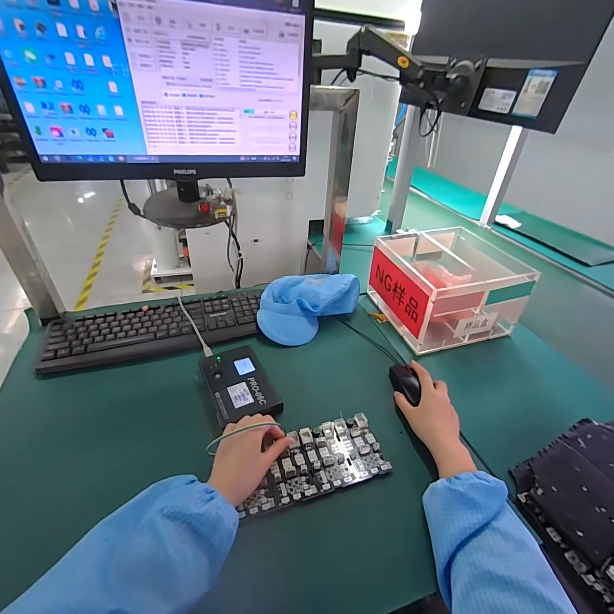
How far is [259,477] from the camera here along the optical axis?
42.9 cm

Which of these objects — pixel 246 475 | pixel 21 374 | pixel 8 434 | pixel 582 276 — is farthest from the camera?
pixel 582 276

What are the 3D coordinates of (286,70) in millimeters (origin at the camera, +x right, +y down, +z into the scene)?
(-34, -380, 523)

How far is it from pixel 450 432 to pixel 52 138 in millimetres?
727

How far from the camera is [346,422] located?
1.702 feet

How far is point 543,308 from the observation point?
1243 mm

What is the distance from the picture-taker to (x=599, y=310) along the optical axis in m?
1.019

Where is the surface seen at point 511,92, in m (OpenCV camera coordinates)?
(0.432, -0.452, 0.686)

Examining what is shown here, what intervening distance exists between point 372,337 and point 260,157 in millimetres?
420

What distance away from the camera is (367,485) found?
443mm

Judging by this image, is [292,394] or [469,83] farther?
[469,83]

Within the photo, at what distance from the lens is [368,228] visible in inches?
48.89

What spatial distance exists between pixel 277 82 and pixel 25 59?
0.340 m

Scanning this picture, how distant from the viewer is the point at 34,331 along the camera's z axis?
2.126ft

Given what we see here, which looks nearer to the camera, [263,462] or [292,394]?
[263,462]

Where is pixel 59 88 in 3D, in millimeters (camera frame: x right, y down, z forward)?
(-344, -304, 452)

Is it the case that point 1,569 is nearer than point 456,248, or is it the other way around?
point 1,569

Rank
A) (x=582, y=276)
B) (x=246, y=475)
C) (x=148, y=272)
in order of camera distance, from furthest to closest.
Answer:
(x=148, y=272) → (x=582, y=276) → (x=246, y=475)

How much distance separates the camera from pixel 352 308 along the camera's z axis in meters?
0.749

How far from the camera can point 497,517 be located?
370 mm

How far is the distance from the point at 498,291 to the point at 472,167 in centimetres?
86.4

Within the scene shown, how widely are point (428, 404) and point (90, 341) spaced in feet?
2.026

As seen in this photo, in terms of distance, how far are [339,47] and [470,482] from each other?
97.1 cm
